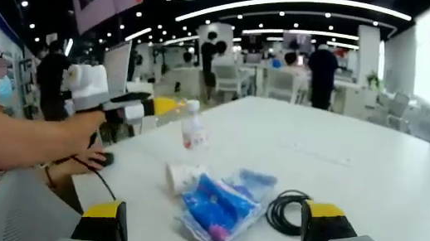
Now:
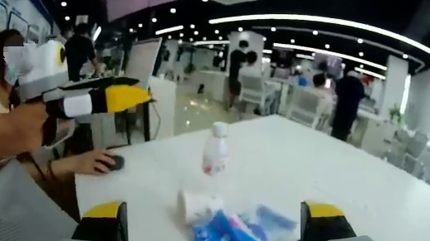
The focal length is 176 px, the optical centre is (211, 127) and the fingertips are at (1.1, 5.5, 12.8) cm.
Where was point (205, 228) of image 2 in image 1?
[193, 193]
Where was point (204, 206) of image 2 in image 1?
[189, 174]
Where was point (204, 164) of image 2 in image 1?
[184, 141]
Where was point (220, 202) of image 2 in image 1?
[203, 168]
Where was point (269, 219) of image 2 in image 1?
[252, 180]
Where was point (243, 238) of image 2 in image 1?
[228, 195]
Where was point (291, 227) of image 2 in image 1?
[272, 183]
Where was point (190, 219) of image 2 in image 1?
[179, 188]
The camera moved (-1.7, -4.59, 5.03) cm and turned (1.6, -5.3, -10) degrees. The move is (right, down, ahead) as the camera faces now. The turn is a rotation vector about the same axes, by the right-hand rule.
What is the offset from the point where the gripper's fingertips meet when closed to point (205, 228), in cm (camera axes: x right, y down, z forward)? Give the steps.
In image 1: (193, 193)
Lens distortion: too large to triangulate
Depth: about 27.9 cm
Right of the camera: about -1.0 cm
Down from the camera: about 18.1 cm
From the fingertips = (right, down, depth) - fingertips = (-1.0, 18.1, 27.9) - (1.1, 5.5, 12.8) = (-2.1, 12.6, 15.1) cm
Between the fingers? no
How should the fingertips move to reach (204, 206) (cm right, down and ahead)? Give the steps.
In image 1: (189, 174)
Lens distortion: too large to triangulate
Depth: about 29.7 cm
Right of the camera: about -1.3 cm
Down from the camera: about 14.5 cm
From the fingertips = (right, down, depth) - fingertips = (-1.3, 14.5, 29.7) - (1.1, 5.5, 12.8) = (-2.4, 9.0, 16.9) cm
Between the fingers? no
